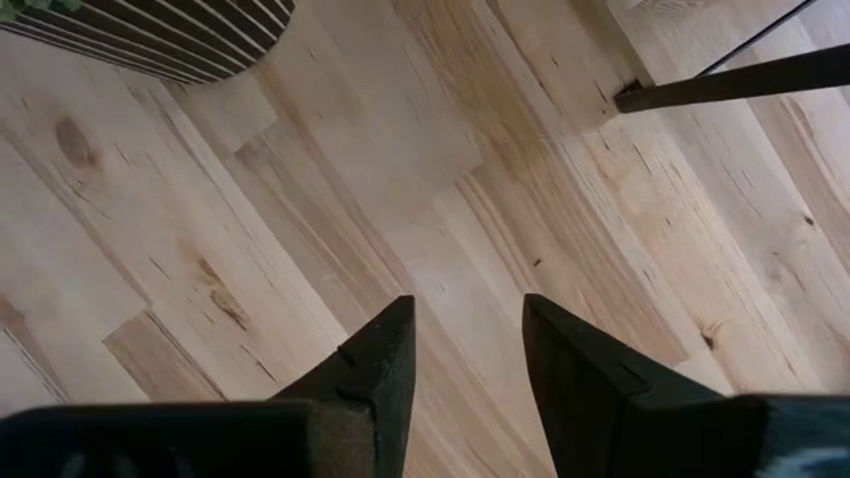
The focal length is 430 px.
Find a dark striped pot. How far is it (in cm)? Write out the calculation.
Position in the image: (190, 41)
Edges: (41, 41), (275, 41)
Size in the image = 275 - 41 = 234 px
Actual size ≈ 10.3 cm
Distance = focal length * actual size / size in the image = 430 * 10.3 / 234 = 18.9 cm
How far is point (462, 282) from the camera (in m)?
0.259
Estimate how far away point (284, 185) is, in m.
0.253
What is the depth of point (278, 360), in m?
0.269
